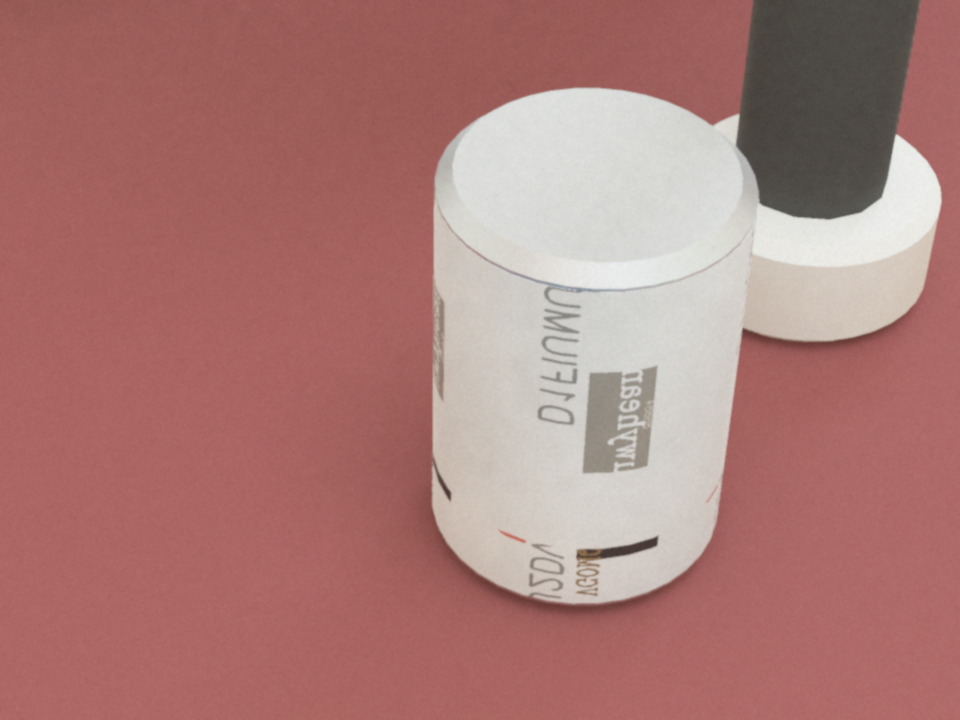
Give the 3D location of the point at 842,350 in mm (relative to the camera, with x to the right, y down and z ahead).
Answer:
(103, -3, 610)

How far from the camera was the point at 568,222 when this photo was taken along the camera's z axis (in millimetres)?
473

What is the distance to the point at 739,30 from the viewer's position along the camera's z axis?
0.73 m

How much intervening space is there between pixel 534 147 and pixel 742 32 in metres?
0.26

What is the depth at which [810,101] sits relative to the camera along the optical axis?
1.879ft

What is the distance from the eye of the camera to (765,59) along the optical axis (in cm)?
57.6

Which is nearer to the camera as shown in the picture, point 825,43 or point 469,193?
point 469,193

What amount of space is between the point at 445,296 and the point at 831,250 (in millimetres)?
143

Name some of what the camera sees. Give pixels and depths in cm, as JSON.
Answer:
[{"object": "can", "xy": [586, 341], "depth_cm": 47.3}]

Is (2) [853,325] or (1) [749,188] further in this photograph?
(2) [853,325]

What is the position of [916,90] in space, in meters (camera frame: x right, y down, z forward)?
(0.144, -0.089, 0.708)

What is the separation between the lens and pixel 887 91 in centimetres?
57.6

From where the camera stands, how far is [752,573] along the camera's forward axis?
545 millimetres

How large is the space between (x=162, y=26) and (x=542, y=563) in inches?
11.40

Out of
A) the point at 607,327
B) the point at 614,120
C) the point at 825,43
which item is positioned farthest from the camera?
the point at 825,43

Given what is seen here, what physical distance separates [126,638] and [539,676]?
101mm

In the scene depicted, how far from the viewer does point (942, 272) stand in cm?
63.7

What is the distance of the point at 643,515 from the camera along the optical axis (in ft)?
1.68
